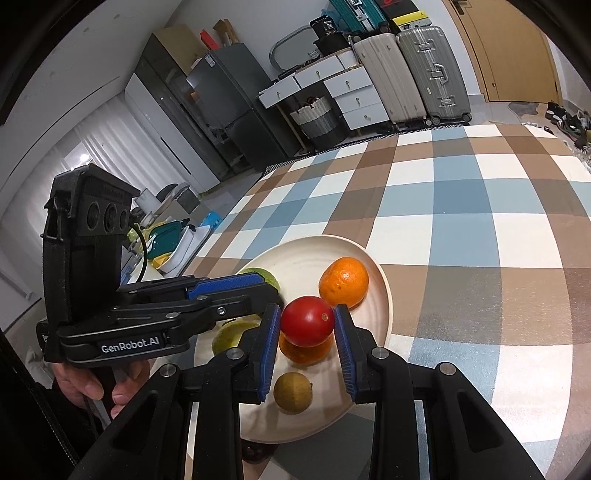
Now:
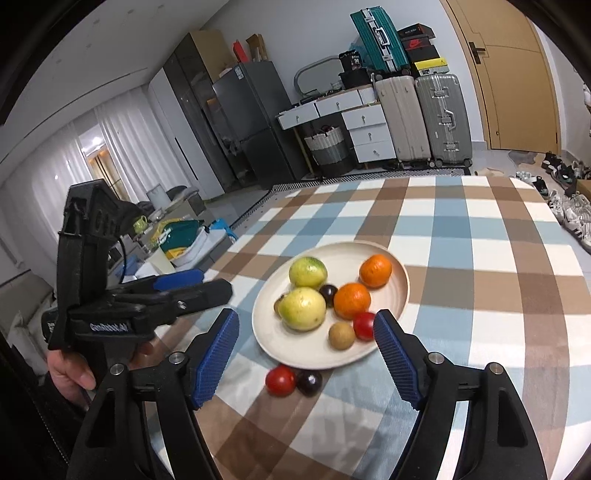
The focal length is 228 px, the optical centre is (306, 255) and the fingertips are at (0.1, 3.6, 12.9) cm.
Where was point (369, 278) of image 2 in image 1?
[331, 299]
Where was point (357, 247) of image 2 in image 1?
[324, 243]
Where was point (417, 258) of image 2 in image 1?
[413, 252]
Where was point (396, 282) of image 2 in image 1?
[375, 297]
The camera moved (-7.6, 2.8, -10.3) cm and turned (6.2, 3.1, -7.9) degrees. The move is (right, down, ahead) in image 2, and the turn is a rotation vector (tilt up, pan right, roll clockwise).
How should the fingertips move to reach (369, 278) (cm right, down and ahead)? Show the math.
Same point in image 1: (331, 299)
Lens distortion: small
Corrected for the turn = (331, 299) rotated by (-6.2, -3.1, 7.9) degrees = (311, 327)
Shift in x = 311 - 369 = -58 px
Pixels from centre = 311 - 306 = 5 px
Depth = (focal length * move right - pixels from centre * move ahead) / shift = (228 * (-7.6) - 5 * (-10.3)) / (-58) = (-1732.8 - (-51.5)) / (-58) = -1681.3 / (-58) = 29.0 cm
Right of the camera ~ 8.3 cm
Down from the camera ~ 3.1 cm
Offset = (right, down, depth) - fingertips = (8.3, 3.1, 29.0) - (0.1, 3.6, 12.9) = (8.2, -0.5, 16.1) cm
If I closed now, would that point be between the fingertips? no
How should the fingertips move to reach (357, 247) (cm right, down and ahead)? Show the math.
Same point in image 1: (324, 243)
Lens distortion: small
Corrected for the turn = (324, 243) rotated by (-6.2, -3.1, 7.9) degrees = (311, 269)
Shift in x = 311 - 357 = -46 px
Pixels from centre = 311 - 306 = 5 px
Depth = (focal length * move right - pixels from centre * move ahead) / shift = (228 * (-7.6) - 5 * (-10.3)) / (-46) = (-1732.8 - (-51.5)) / (-46) = -1681.3 / (-46) = 36.5 cm
Right of the camera ~ 8.3 cm
Down from the camera ~ -1.2 cm
Offset = (right, down, depth) - fingertips = (8.3, -1.2, 36.5) - (0.1, 3.6, 12.9) = (8.2, -4.8, 23.6) cm
If I closed now, would that point be between the fingertips? no
